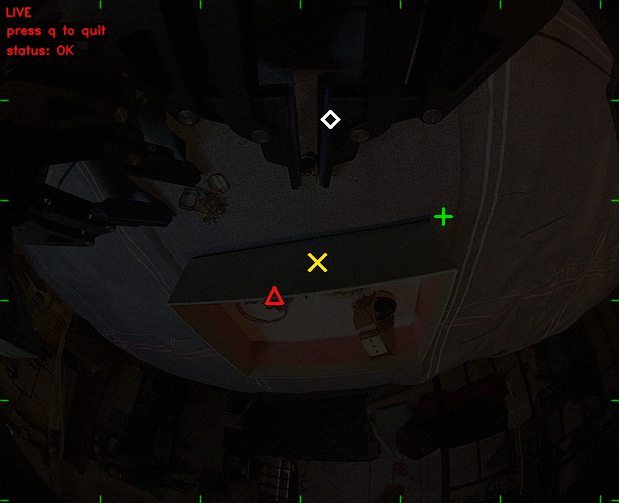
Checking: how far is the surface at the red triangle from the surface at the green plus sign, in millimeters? 130
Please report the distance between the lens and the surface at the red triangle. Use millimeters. 137
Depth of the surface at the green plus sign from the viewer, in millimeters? 153
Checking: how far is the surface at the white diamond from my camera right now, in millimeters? 75
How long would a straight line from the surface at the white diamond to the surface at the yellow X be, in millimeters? 94
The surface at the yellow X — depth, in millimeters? 150
